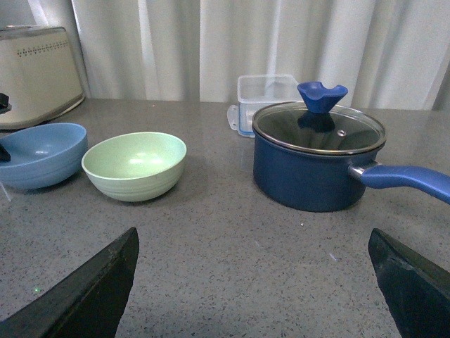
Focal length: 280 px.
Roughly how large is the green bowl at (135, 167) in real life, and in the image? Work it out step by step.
True span ≈ 12.4 cm
Opposite edges: (82, 166), (184, 166)
Apparent span = 184 - 82 = 102 px
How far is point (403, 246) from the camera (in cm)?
8.8
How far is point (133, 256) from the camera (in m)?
0.095
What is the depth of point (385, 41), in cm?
65.3
